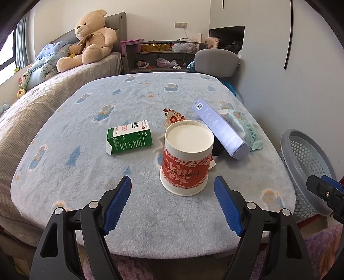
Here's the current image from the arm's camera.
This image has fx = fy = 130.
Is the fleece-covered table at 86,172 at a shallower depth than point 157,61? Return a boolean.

true

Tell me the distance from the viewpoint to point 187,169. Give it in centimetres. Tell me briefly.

From the viewpoint of this photo, point 187,169 is 13.5 cm away.

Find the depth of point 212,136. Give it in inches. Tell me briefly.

The distance from the camera to point 212,136 is 5.4 in.

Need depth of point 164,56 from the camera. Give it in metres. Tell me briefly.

The distance from the camera to point 164,56 is 1.284 m.

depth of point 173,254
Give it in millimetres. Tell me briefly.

The range from the camera to point 173,254 is 116 mm.

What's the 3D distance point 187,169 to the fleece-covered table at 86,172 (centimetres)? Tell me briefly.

The distance of point 187,169 from the fleece-covered table at 86,172 is about 17.2 cm.

